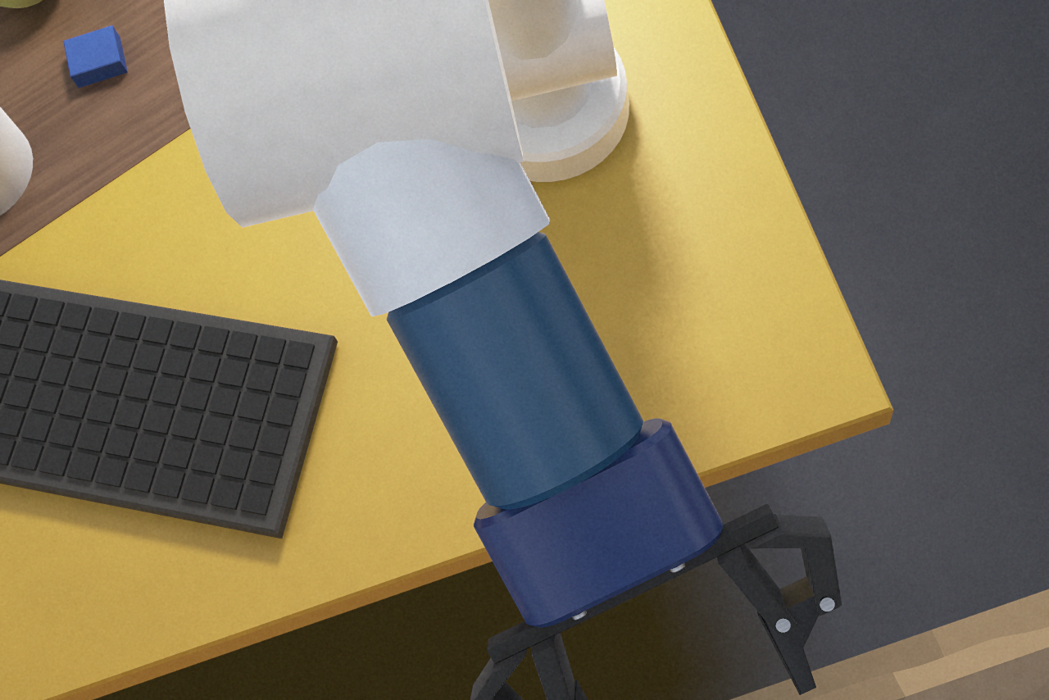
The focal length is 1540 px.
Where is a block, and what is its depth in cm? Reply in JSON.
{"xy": [95, 56], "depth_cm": 106.0}
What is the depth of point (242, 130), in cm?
42.9
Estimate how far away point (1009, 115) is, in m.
1.805
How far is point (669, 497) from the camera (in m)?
0.467
